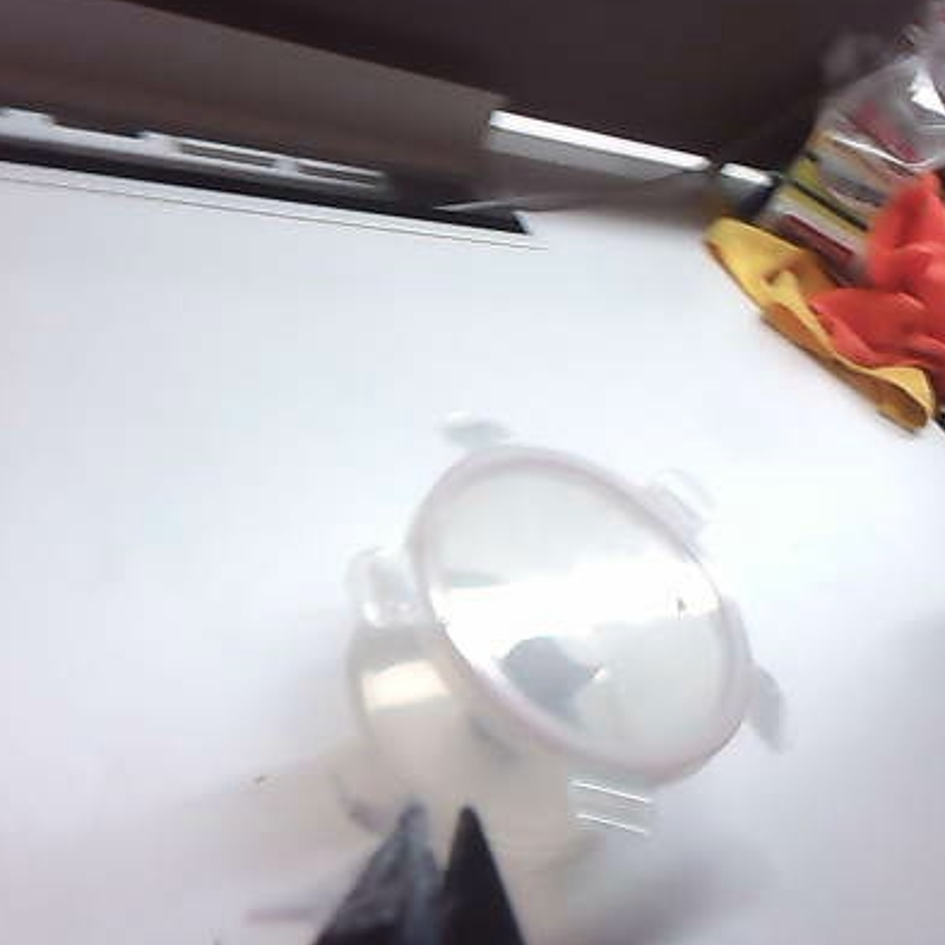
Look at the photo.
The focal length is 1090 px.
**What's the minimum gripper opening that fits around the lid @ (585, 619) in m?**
0.155 metres.

